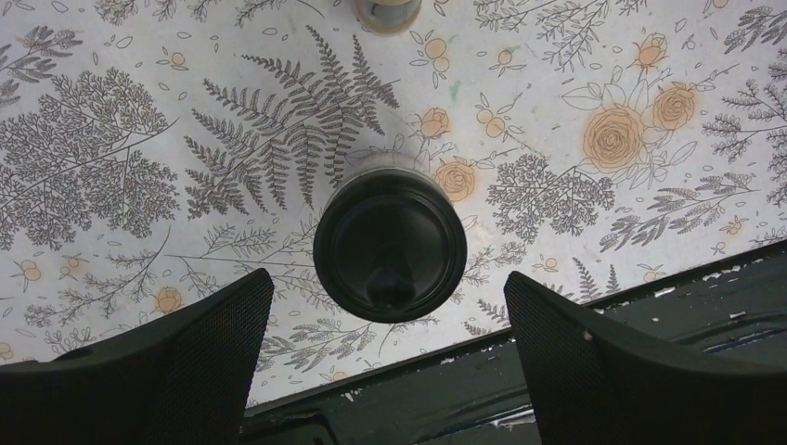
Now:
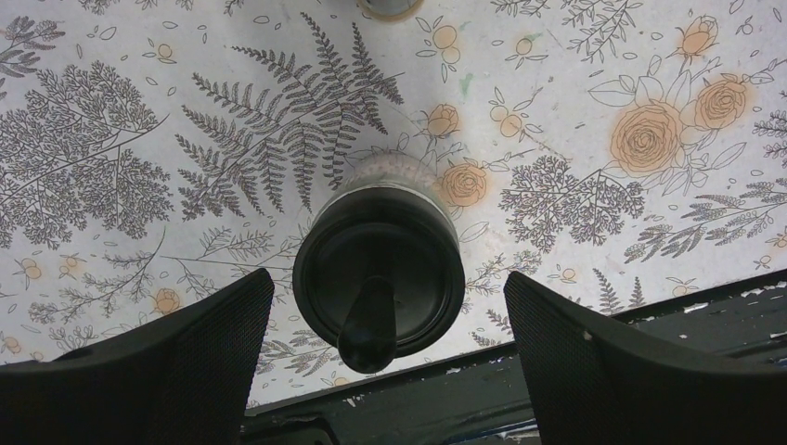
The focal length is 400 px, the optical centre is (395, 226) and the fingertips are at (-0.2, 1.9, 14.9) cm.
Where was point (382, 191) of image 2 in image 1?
[390, 171]
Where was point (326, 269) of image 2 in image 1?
[344, 237]
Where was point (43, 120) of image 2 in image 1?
[54, 123]
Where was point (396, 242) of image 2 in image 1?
[407, 212]
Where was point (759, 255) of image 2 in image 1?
[715, 242]
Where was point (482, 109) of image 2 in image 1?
[469, 113]
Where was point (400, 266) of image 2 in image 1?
[410, 236]
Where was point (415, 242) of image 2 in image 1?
[423, 211]
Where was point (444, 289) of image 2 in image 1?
[448, 256]
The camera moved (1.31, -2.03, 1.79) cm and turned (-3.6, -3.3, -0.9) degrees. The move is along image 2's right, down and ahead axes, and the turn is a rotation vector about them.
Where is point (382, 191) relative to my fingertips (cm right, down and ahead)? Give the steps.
Match in image 1: (390, 171)
Lens distortion: small
Corrected for the turn = (390, 171) rotated by (3.6, 3.3, 0.9) degrees = (414, 145)
Shift in y = 145 - 191 = -46 px
Pixels from centre = 145 - 226 = -81 px
Depth = (focal length · move down - pixels from centre · move ahead) / shift = (400 · (-2.03) - (-81) · 1.79) / (-46) = (-812 - (-144.99)) / (-46) = -667.01 / (-46) = 14.5 cm
Right of the camera = (x - centre x) · depth / focal length = (382 - 395) · 14.5 / 400 = -0.5 cm
Down from the camera = (y - centre y) · depth / focal length = (191 - 226) · 14.5 / 400 = -1.3 cm
From the fingertips = (right, down, depth) - fingertips = (-0.5, -1.3, 14.5) - (-0.2, 1.9, 14.9) = (-0.3, -3.2, -0.4) cm
Would the fingertips close on that exact spot? no
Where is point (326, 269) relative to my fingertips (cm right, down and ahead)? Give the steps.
Match in image 1: (344, 237)
Lens distortion: small
Corrected for the turn = (344, 237) rotated by (3.6, 3.3, 0.9) degrees = (367, 211)
Shift in y = 211 - 269 = -58 px
Pixels from centre = 211 - 226 = -15 px
Depth = (focal length · move down - pixels from centre · move ahead) / shift = (400 · (-2.03) - (-15) · 1.79) / (-58) = (-812 - (-26.85)) / (-58) = -785.15 / (-58) = 13.5 cm
Right of the camera = (x - centre x) · depth / focal length = (326 - 395) · 13.5 / 400 = -2.3 cm
Down from the camera = (y - centre y) · depth / focal length = (269 - 226) · 13.5 / 400 = 1.5 cm
From the fingertips = (right, down, depth) - fingertips = (-2.3, 1.5, 13.5) - (-0.2, 1.9, 14.9) = (-2.1, -0.4, -1.4) cm
Would the fingertips close on that exact spot? maybe
